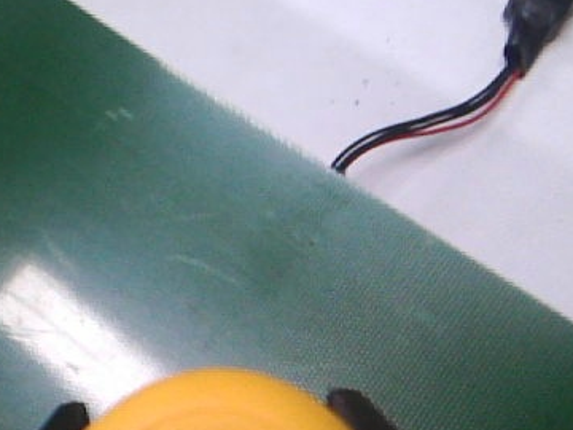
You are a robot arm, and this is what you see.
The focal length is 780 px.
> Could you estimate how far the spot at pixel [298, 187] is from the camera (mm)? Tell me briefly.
187 mm from the camera.
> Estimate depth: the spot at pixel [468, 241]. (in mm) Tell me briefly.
259 mm or so.
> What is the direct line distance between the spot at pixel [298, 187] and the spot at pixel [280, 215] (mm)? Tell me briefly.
That's roughly 8 mm.
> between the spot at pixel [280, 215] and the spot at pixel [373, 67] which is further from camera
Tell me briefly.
It would be the spot at pixel [373, 67].
